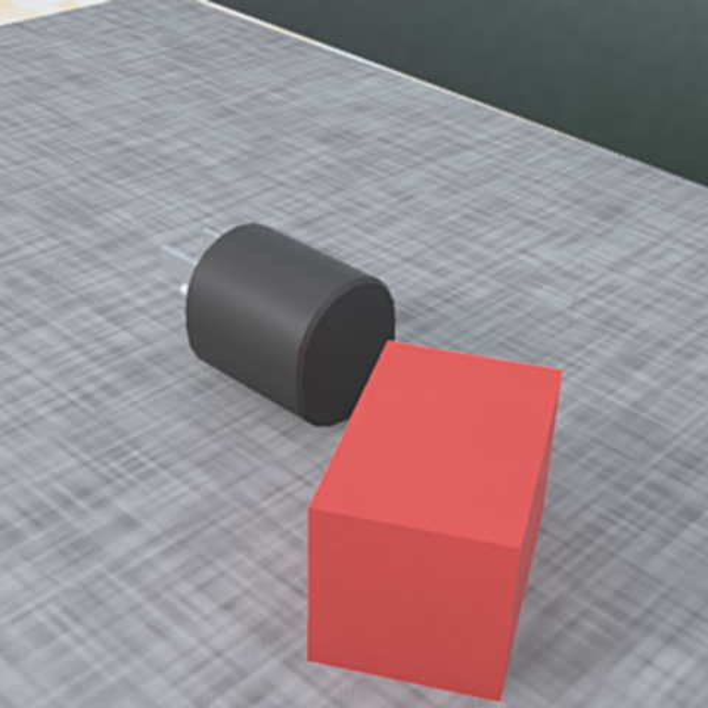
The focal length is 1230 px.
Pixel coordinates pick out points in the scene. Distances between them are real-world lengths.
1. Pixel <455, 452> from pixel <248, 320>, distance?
7 centimeters.
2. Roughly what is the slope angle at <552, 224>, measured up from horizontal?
0°.
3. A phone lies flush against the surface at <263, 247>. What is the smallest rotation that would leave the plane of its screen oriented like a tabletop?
6°.
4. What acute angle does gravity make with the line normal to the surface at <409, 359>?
0°.
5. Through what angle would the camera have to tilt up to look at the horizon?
33°.
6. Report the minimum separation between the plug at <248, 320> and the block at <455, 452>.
2 centimeters.
